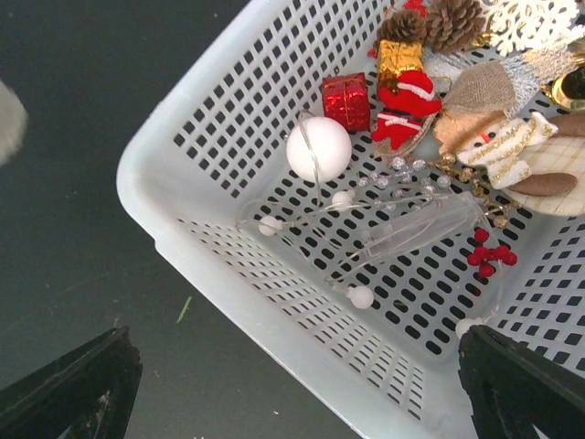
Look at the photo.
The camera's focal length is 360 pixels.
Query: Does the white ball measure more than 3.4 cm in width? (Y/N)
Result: Y
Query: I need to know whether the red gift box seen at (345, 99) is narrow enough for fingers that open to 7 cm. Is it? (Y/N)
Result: Y
